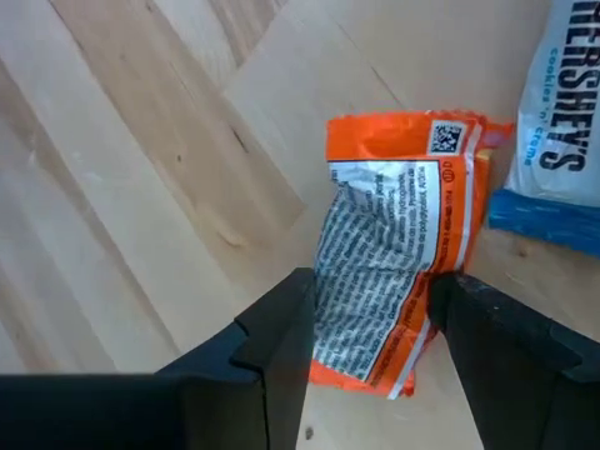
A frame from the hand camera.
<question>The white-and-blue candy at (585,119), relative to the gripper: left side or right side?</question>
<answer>Right.</answer>
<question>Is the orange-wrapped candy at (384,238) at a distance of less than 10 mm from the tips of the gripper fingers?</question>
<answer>Nope.</answer>
